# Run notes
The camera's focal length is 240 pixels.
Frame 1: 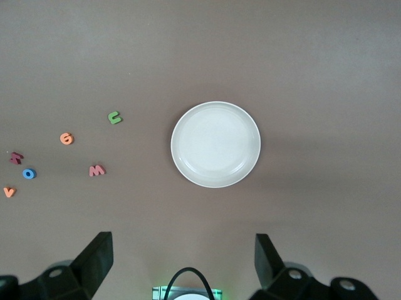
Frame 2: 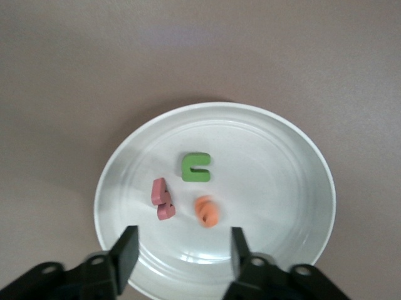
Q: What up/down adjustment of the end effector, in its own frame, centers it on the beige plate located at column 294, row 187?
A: 22 mm up
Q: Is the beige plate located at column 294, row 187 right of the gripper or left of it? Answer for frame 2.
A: right
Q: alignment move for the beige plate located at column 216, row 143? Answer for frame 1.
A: 47 mm right, 30 mm up
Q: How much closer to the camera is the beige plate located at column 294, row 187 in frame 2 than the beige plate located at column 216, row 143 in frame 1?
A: 344 mm
